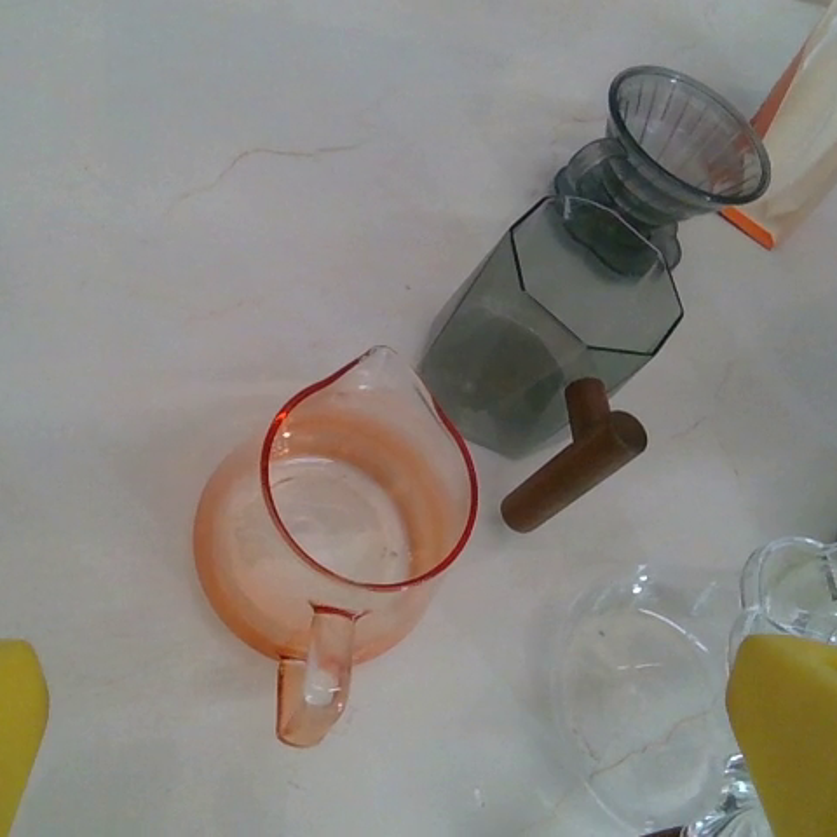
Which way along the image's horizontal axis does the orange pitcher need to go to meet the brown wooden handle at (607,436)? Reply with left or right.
right
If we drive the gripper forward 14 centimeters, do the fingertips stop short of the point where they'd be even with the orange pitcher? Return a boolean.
true
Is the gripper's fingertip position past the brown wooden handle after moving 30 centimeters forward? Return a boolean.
true
